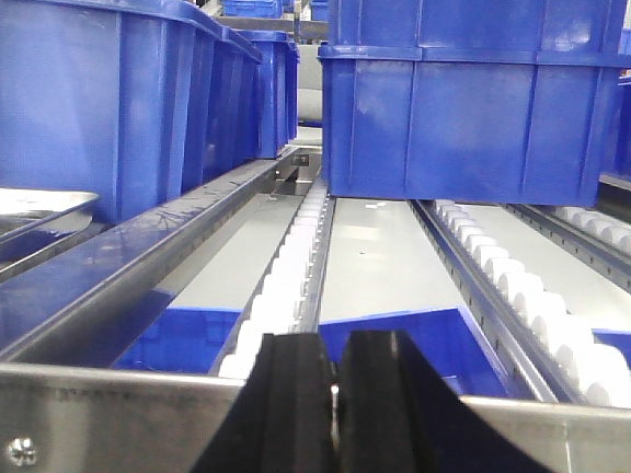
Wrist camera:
Checking: how far is the surface at column 595, row 26 from my camera right now? Tell me briefly.
=> It's 0.596 m away.
nearer the camera? the surface at column 167, row 66 or the surface at column 363, row 194
Tell me briefly.
=> The surface at column 167, row 66 is closer.
For this image, determine the depth of the surface at column 140, row 278. Tell me briefly.
=> Somewhere near 0.293 m.
Check whether the surface at column 566, row 36 lies at a greater depth than the surface at column 148, row 38. Write 1 for yes and 0 for no.
=> 1
